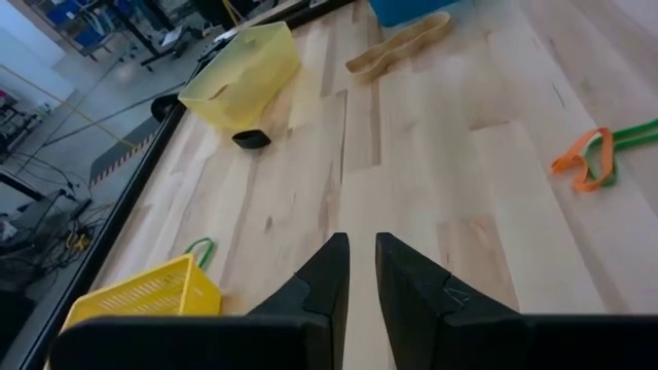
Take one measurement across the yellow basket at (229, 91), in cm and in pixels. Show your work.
True size ≈ 19.3 cm
Edge pixels: (204, 119), (290, 34)
Size in the image = √((290 - 204)² + (119 - 34)²) = 121 px
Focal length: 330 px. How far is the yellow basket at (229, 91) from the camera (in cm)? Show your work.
Distance = focal length · true size / size in the image = 330 · 19.3 / 121 = 52.6 cm
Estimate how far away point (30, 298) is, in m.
2.22
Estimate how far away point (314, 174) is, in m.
0.37
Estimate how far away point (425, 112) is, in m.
0.36
